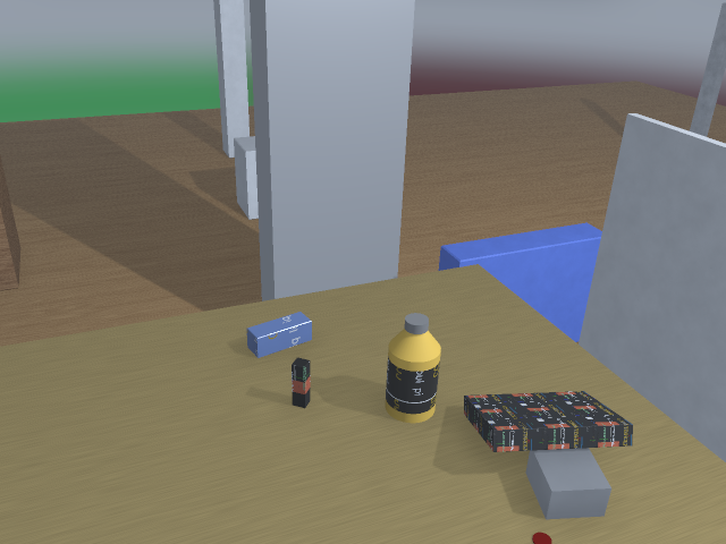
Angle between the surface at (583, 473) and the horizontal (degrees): 0
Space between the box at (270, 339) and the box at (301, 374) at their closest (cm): 11.2
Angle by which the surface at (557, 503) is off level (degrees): 90
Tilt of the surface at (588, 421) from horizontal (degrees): 19
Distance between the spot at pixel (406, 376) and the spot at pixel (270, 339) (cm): 24.4
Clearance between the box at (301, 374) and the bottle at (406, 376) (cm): 10.1
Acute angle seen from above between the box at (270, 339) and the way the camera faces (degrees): 54
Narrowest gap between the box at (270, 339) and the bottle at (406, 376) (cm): 17.7
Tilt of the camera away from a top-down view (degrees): 63
